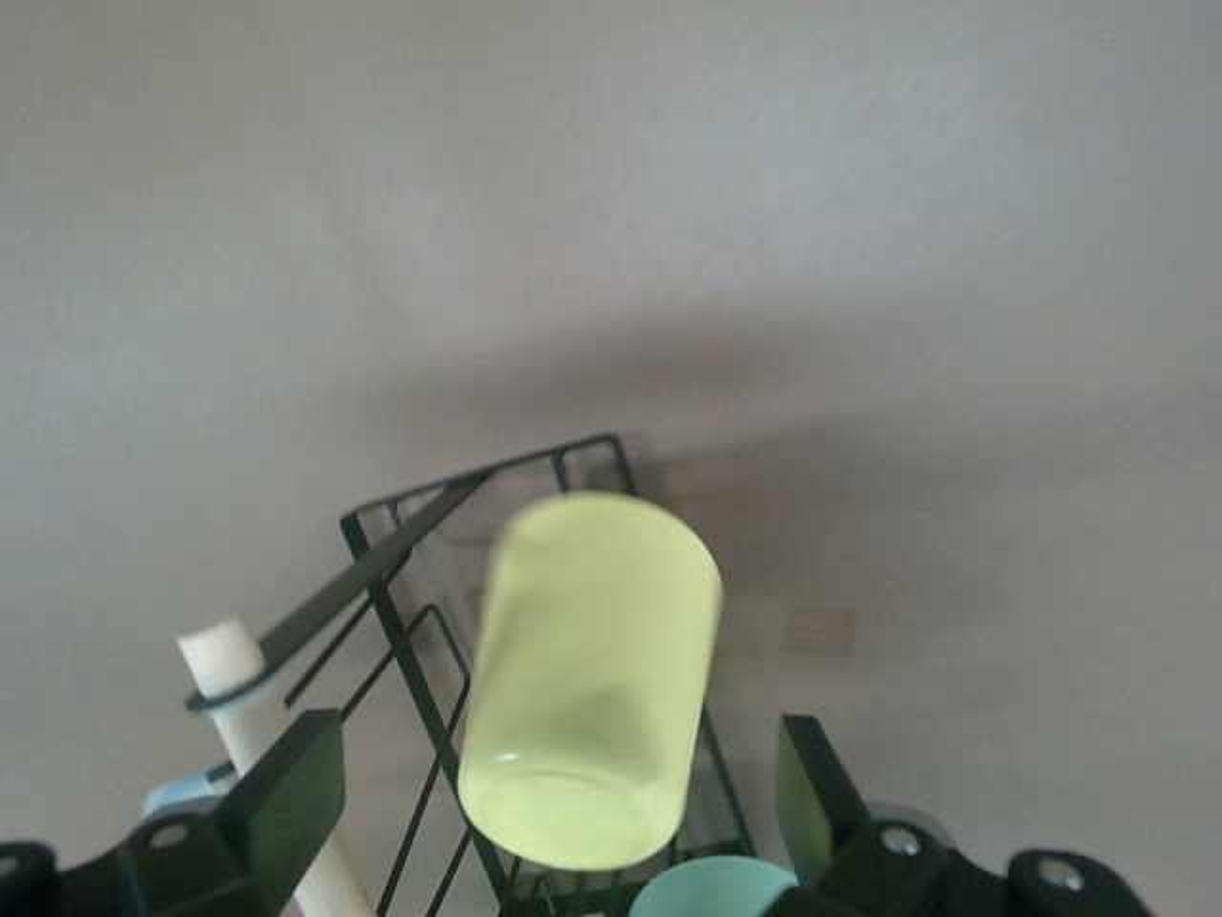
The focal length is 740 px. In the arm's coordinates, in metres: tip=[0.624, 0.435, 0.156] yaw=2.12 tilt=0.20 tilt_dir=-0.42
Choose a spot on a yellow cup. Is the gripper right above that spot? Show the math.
Yellow cup: pixel (604, 587)
Going straight down, the gripper lands at: (587, 677)
Error right in the picture: about 0.001 m
Error up in the picture: about 0.016 m
Picture right, in the arm's axes = (cos(yaw), sin(yaw)) = (cos(2.12), sin(2.12)) = (-0.522, 0.853)
Picture up, in the arm's axes = (-sin(yaw), cos(yaw)) = (-0.853, -0.522)
Move = error right * picture right + error up * picture up = 0.001 * (-0.522, 0.853) + 0.016 * (-0.853, -0.522) = (-0.014, -0.007) m
Goal = tip + move = (0.624, 0.435) + (-0.014, -0.007) = (0.610, 0.428) m
Distance to move = sqrt((-0.014)^2 + (-0.007)^2) = 0.016 m
Lined up (within 0.02 m)? 0.016 < 0.02, so yes
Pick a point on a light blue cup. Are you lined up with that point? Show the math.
Light blue cup: pixel (711, 887)
Going straight down, the gripper lands at: (587, 677)
Error right in the picture: about 0.033 m
Error up in the picture: about -0.115 m
Picture right, in the arm's axes = (cos(yaw), sin(yaw)) = (cos(2.12), sin(2.12)) = (-0.522, 0.853)
Picture up, in the arm's axes = (-sin(yaw), cos(yaw)) = (-0.853, -0.522)
Move = error right * picture right + error up * picture up = 0.033 * (-0.522, 0.853) + (-0.115) * (-0.853, -0.522) = (0.081, 0.088) m
Goal = tip + move = (0.624, 0.435) + (0.081, 0.088) = (0.705, 0.523) m
Distance to move = sqrt(0.081^2 + 0.088^2) = 0.120 m
Lined up (within 0.02 m)? 0.120 >= 0.02, so no
